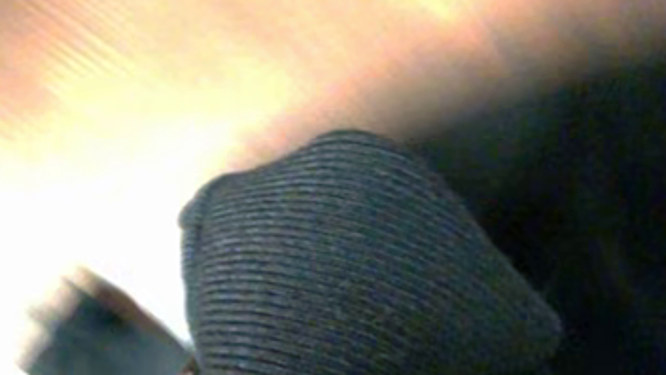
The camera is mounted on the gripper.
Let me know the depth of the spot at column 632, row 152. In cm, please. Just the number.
24.7
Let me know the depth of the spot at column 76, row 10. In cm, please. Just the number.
29.3
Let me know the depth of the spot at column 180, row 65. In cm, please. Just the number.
27.8
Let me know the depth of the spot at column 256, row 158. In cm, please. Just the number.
26.6
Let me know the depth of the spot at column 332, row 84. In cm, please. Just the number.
26.3
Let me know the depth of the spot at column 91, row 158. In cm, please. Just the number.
28.2
